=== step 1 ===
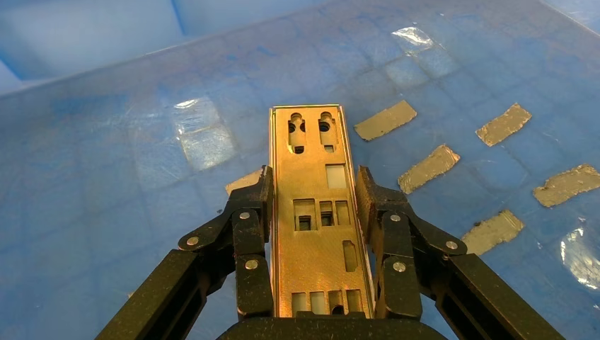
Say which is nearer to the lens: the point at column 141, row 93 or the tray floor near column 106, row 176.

The tray floor near column 106, row 176

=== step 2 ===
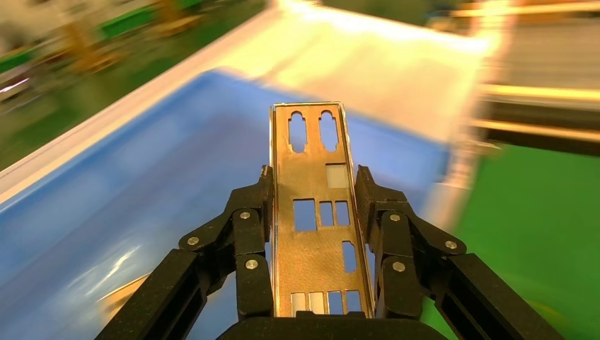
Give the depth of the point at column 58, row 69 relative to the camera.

Roughly 223.2 cm

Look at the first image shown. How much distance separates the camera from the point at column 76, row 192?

Roughly 21.3 cm

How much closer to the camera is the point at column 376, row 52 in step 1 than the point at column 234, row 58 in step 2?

36.0 cm

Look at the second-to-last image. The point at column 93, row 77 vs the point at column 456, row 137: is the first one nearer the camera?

No

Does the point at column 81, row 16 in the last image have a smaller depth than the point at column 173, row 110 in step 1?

No

